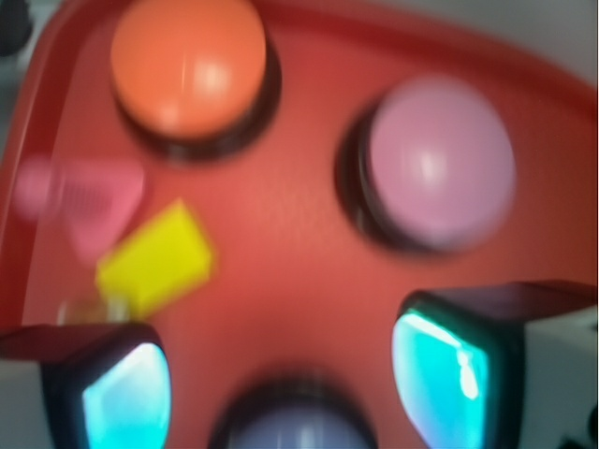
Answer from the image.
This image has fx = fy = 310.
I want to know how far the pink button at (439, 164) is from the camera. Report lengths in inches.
Estimated at 5.5 inches.
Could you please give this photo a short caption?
Colourful objects on a red tray
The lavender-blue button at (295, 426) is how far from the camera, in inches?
Roughly 5.1 inches from the viewpoint.
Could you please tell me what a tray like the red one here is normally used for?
Holding or carrying things
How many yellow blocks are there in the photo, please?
One
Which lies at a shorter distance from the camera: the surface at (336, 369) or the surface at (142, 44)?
The surface at (142, 44) is in front.
